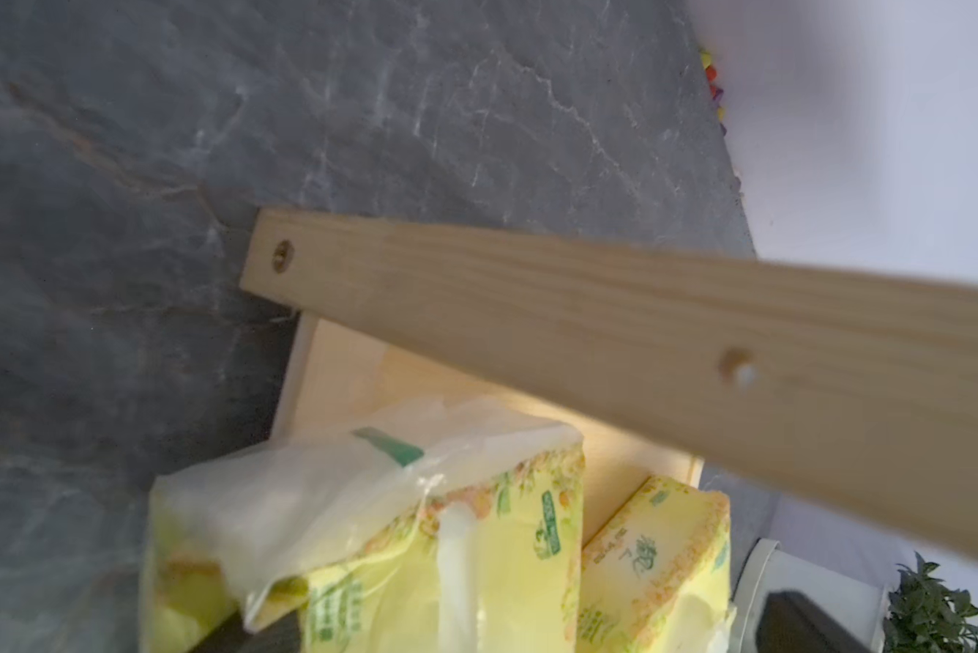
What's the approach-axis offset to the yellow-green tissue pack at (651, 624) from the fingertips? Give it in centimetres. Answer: Around 6.3 cm
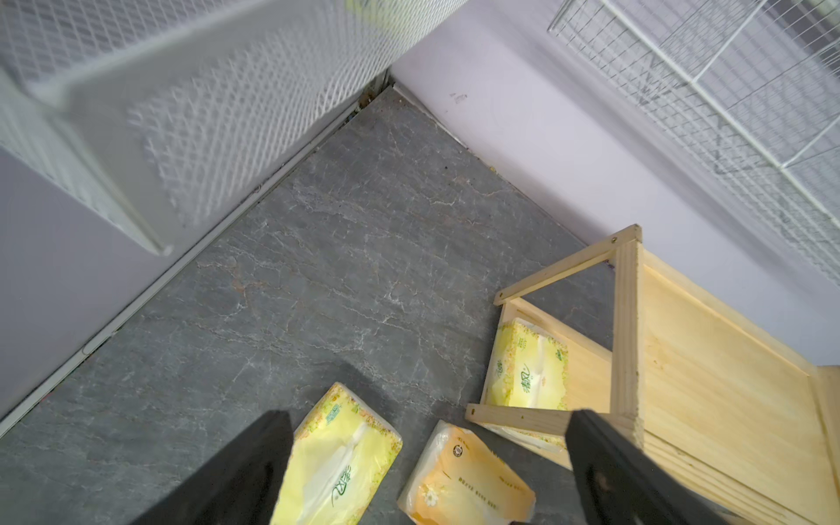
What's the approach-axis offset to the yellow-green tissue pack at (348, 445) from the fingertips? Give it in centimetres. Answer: Around 11.9 cm
